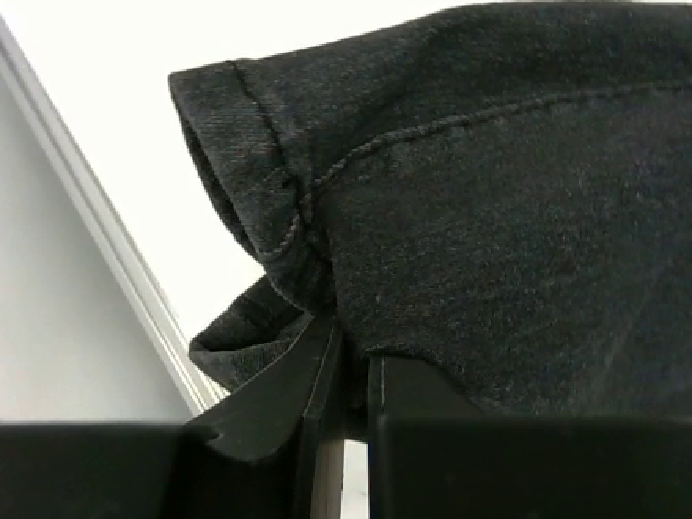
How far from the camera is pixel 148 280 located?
419 millimetres

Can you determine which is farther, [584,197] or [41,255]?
[41,255]

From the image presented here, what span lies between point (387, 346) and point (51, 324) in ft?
1.32

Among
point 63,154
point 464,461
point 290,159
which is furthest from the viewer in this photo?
point 63,154

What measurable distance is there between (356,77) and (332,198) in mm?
28

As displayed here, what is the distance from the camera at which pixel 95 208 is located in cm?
43.2

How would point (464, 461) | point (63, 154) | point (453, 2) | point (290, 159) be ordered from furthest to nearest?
point (63, 154), point (453, 2), point (290, 159), point (464, 461)

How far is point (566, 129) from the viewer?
0.481ft

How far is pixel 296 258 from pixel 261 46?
26.4cm

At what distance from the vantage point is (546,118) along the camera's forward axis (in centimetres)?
14.5

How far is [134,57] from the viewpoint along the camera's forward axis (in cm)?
39.9

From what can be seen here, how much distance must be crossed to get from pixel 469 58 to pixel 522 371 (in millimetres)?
75

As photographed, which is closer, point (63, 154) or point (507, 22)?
point (507, 22)

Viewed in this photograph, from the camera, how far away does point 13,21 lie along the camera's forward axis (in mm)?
433

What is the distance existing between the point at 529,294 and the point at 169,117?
313 millimetres

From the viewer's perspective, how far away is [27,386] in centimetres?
41.3

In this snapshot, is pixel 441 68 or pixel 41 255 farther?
pixel 41 255

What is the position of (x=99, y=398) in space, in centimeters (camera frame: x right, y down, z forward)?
(-17.4, 9.9, 44.8)

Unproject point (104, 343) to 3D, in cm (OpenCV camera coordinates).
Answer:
(-18.2, 6.4, 47.6)

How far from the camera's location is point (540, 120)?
14.4 cm

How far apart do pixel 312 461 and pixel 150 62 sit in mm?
369

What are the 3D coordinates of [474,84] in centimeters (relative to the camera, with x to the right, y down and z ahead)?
(3.1, -4.2, 14.3)

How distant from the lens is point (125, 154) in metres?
0.41
